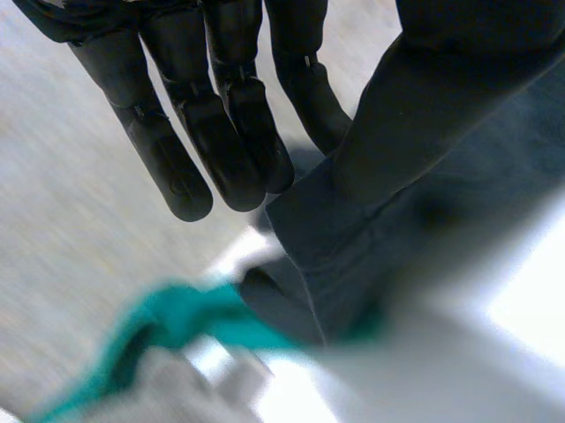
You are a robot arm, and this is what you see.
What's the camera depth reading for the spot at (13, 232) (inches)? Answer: 21.0 inches.
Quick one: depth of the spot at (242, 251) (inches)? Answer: 22.8 inches.
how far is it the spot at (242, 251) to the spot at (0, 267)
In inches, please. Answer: 14.7 inches.
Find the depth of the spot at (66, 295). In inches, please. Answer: 22.2 inches.
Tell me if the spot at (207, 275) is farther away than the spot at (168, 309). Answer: Yes.
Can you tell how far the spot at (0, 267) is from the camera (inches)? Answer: 20.9 inches.
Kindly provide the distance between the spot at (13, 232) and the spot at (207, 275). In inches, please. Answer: 12.1 inches.
